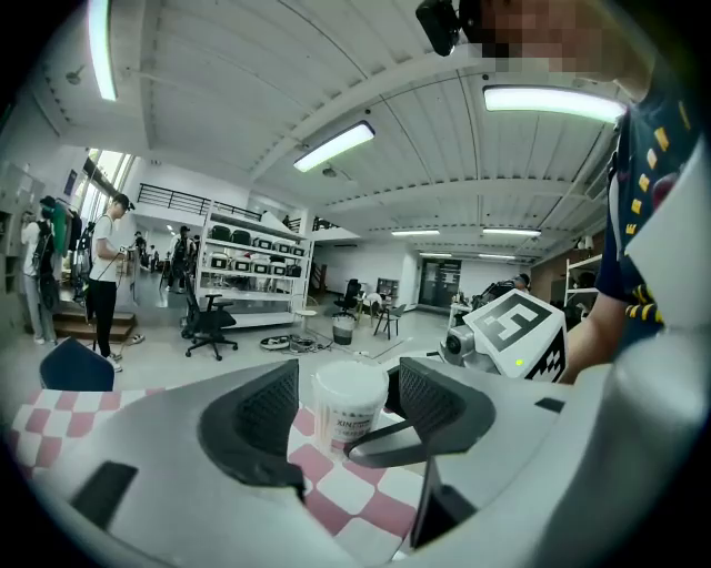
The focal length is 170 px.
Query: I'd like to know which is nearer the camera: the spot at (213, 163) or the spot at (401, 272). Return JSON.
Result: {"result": "spot at (213, 163)"}
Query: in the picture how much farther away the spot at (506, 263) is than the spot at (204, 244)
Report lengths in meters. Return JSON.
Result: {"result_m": 2.9}
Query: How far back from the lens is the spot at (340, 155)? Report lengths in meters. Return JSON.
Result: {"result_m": 2.2}
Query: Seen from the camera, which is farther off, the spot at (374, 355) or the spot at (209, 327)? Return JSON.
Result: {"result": "spot at (374, 355)"}
